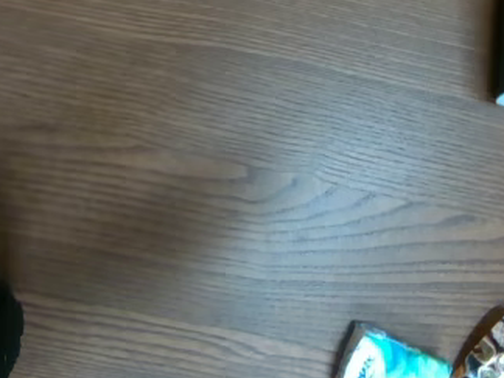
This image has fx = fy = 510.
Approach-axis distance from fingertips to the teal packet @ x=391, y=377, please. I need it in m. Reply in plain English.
Around 0.17 m forward.
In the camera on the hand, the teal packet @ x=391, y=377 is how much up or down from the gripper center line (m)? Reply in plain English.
Roughly 0.24 m down.
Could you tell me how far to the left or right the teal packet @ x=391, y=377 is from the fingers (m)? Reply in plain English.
0.08 m to the right.
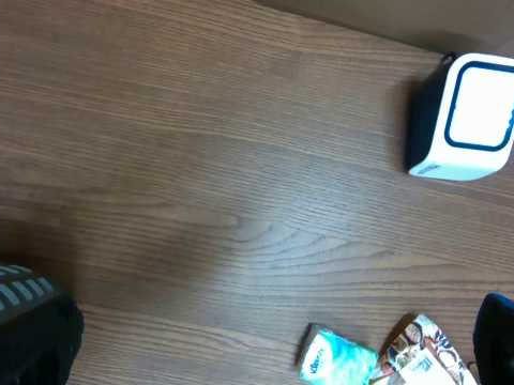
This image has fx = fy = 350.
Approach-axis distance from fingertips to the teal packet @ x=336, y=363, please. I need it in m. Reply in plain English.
Around 0.18 m forward.
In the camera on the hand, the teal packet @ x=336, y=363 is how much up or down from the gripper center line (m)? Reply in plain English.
Roughly 0.25 m down.
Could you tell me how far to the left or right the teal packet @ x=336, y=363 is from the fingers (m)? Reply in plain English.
0.08 m to the right.
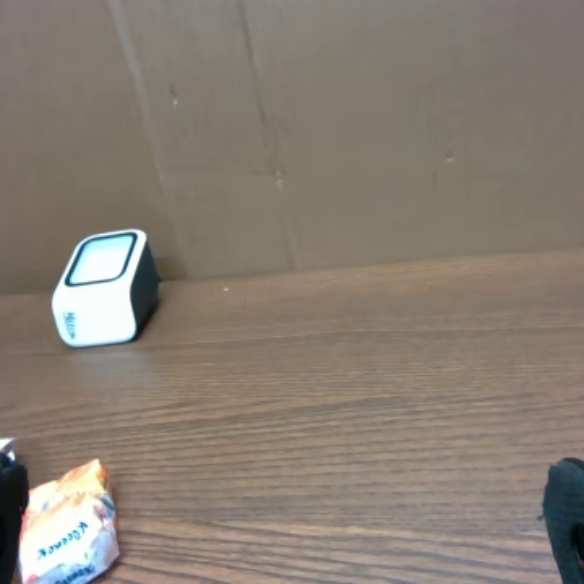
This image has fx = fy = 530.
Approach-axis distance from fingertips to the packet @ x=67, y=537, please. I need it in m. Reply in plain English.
Around 0.14 m forward.
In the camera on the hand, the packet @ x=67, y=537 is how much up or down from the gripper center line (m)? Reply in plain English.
Roughly 0.18 m down.
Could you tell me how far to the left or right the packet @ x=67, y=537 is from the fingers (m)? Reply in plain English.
0.13 m to the left.
